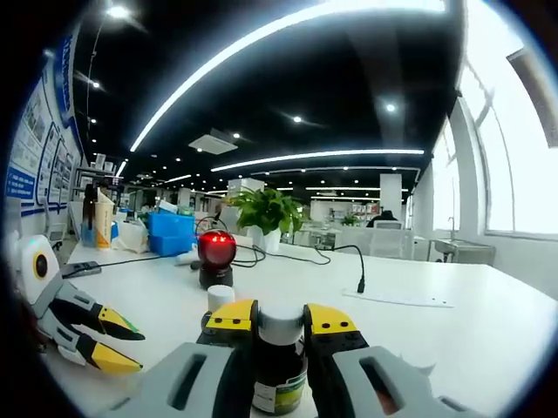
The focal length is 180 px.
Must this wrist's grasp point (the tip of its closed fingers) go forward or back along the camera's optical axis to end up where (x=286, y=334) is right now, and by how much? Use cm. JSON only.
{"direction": "back", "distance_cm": 3.4}

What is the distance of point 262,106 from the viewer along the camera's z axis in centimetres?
279.5

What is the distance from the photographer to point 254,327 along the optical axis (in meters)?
0.080

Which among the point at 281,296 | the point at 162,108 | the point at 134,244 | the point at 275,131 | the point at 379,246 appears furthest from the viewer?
the point at 275,131

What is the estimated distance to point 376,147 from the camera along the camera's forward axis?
3.598 metres

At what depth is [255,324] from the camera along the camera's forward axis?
9.0 centimetres

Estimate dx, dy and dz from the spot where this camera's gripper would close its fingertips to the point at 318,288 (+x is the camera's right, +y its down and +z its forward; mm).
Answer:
(69, 139, 320)

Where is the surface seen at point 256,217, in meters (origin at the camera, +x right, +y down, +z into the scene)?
(-0.140, 0.014, 0.819)

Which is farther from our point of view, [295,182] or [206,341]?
[295,182]

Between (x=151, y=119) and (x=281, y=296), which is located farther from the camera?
(x=151, y=119)

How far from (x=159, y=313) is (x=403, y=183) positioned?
20.424 feet

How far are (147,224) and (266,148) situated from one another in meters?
4.028

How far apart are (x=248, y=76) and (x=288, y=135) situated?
5.614 ft

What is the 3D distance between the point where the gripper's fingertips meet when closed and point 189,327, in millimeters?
213

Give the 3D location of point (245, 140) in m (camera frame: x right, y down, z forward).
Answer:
(-0.978, -1.695, 3.923)

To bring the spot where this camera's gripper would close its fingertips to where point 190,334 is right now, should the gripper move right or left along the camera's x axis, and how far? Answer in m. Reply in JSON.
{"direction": "left", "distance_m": 0.150}

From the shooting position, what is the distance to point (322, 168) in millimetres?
4902

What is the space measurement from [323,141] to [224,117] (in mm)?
2127

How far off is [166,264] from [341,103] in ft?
10.129

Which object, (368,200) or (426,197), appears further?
(368,200)

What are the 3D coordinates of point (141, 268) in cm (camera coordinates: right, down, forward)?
(-41.5, 15.5, 38.4)

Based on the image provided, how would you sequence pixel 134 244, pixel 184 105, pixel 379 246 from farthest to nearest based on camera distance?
pixel 184 105 > pixel 379 246 > pixel 134 244

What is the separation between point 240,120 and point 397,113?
2921mm

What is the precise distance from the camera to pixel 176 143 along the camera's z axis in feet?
12.859

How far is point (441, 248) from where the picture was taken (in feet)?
5.067

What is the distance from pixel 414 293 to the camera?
0.375 metres

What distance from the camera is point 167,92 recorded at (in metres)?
2.115
